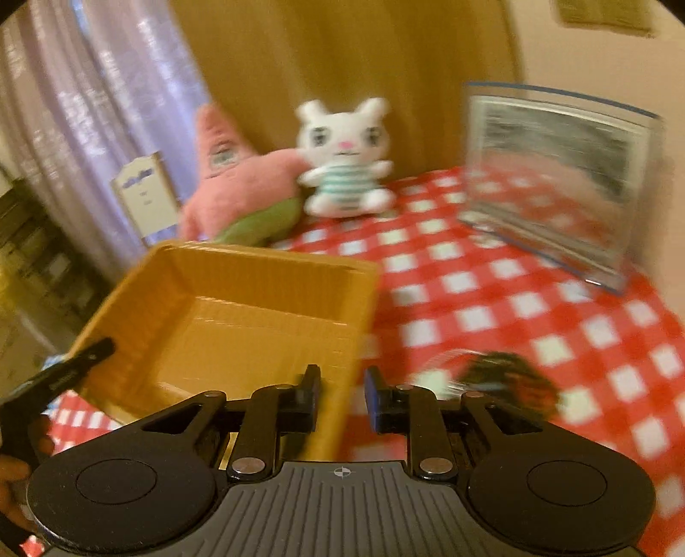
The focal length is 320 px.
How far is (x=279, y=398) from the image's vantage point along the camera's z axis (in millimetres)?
86

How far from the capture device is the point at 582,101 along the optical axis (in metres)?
0.180

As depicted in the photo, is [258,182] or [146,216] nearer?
[258,182]

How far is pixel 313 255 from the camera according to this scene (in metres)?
0.297

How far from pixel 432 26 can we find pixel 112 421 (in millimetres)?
700

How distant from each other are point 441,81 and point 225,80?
1.087 ft

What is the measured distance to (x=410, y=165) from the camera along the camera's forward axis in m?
0.493

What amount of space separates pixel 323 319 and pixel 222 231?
0.219m

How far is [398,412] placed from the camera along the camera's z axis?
0.086m

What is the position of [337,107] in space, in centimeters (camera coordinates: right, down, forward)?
(-0.7, -28.6, 42.9)

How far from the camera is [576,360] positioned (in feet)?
0.674

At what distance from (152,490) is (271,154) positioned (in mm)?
468

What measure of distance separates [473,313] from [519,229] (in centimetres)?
11.0

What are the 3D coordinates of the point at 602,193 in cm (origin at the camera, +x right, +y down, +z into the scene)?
(22.7, -8.9, 20.0)

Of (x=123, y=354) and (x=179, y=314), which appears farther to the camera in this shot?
(x=179, y=314)

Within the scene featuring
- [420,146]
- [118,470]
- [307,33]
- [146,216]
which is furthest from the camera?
[146,216]

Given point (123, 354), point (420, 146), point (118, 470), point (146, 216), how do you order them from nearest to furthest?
point (118, 470) → point (123, 354) → point (420, 146) → point (146, 216)

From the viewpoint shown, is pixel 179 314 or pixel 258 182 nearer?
pixel 179 314

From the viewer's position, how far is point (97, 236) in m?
1.515

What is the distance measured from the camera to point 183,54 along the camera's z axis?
930mm

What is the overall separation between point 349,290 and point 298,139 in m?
0.305

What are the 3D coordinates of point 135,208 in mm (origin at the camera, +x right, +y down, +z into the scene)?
(-1036, -434, 1322)

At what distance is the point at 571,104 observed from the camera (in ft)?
0.625
